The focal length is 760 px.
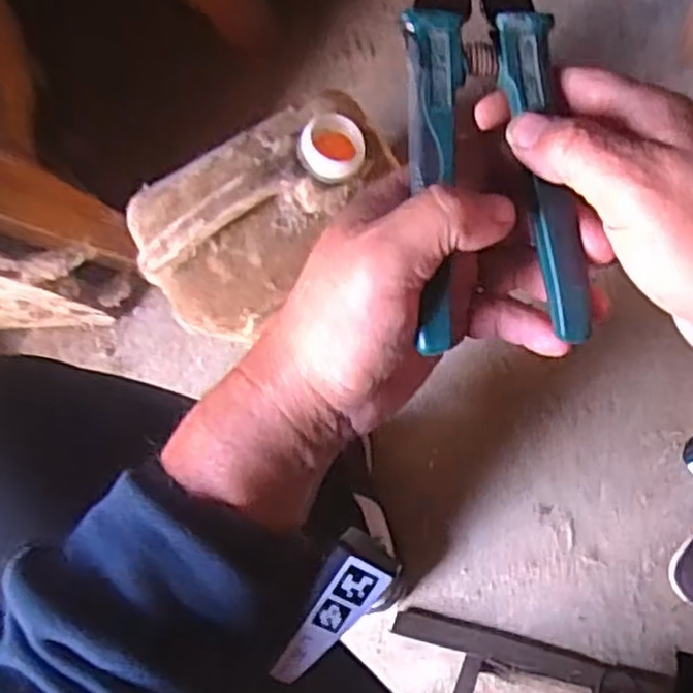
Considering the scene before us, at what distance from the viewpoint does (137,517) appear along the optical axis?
0.975 ft

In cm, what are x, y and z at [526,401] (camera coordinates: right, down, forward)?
(18.7, 5.8, 76.1)

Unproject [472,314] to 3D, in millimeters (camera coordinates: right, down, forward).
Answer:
(59, -13, 343)

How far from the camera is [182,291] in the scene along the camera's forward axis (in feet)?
1.97

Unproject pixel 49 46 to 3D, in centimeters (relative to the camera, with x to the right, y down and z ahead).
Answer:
(-25.4, -26.4, 81.1)

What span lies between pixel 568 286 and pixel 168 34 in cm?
64.9

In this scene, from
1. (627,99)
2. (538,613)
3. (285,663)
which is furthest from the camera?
(538,613)

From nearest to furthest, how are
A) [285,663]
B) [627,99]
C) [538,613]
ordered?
[627,99]
[285,663]
[538,613]

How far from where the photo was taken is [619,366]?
740mm

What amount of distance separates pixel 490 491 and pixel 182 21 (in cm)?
54.6

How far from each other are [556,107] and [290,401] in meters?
0.15

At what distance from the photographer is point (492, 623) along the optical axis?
753 mm

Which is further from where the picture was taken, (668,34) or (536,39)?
(668,34)

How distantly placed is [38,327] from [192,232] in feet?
1.21

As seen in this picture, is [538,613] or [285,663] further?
[538,613]

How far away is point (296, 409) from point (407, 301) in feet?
0.20

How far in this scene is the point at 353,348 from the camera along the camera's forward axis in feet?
0.94

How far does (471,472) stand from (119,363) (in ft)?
1.25

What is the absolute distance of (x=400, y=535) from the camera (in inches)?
30.44

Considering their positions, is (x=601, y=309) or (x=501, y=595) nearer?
(x=601, y=309)

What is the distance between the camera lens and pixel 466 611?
2.488ft

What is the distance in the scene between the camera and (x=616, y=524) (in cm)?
73.1

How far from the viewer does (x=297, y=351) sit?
0.30 meters
